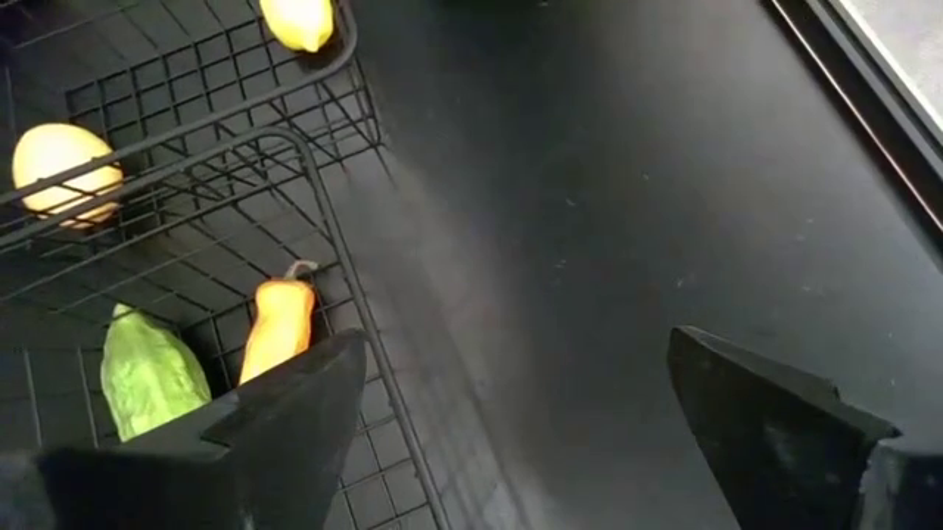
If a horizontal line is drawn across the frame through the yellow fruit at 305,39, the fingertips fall below it.
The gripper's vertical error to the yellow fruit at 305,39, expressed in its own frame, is 9 centimetres up.
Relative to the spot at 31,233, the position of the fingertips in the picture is lower.
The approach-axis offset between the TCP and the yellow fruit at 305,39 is 29 centimetres.
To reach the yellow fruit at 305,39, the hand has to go left.
